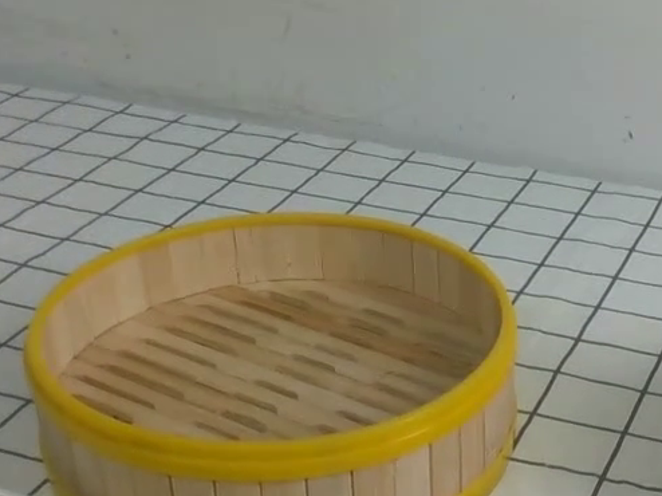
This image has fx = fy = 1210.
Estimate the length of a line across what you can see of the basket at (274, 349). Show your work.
Actual size ≈ 20.6 cm
Edge pixels: (30, 384), (514, 397)
Apparent size = √((514 − 30)² + (397 − 384)²) = 484 px
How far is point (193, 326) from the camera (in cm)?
63.2
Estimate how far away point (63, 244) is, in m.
0.770
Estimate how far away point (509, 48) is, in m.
0.840
